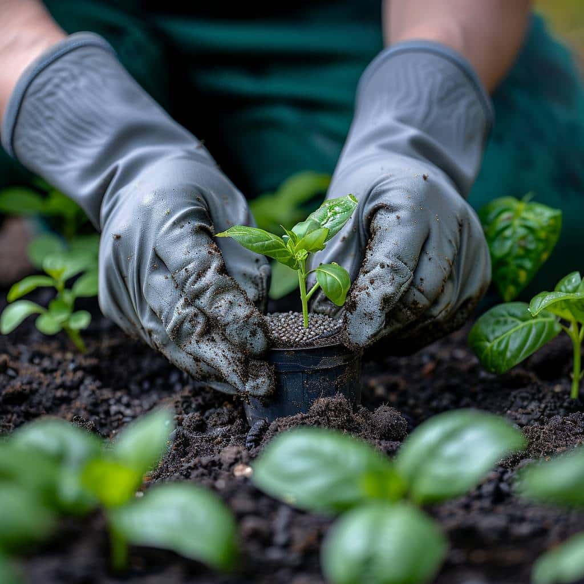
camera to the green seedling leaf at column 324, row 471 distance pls 45.9 cm
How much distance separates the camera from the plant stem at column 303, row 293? 65.9 cm
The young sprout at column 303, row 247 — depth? 63.2 cm
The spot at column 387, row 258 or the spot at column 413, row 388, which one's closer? the spot at column 387, row 258
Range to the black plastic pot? 65.3 cm
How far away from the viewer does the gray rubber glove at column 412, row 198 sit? 68.8 cm
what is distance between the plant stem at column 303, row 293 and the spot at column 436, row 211 12.1 cm
